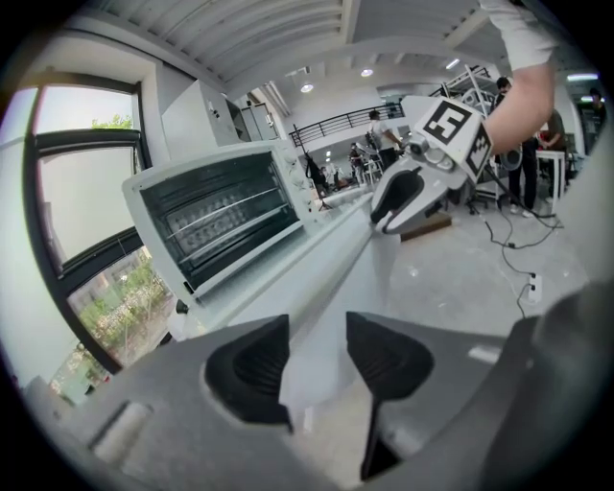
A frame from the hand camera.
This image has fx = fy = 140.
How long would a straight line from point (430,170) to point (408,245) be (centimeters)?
139.1 centimeters

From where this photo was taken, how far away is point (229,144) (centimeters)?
74.2 centimeters

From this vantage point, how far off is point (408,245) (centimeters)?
129.2 centimeters

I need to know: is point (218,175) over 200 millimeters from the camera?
yes

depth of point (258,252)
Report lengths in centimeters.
30.5 centimeters

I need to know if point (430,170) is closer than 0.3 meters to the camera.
yes

